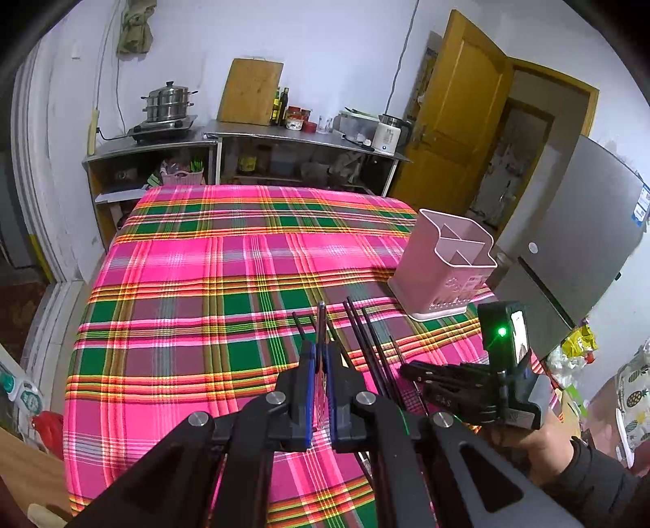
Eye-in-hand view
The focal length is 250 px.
**Estimate the camera's range to pixel 500,262.**
2267 mm

**dist pixel 526,248 to pixel 154,157?**
1964 mm

**How far is pixel 259,119 from me, looking through this camera?**
1238 mm

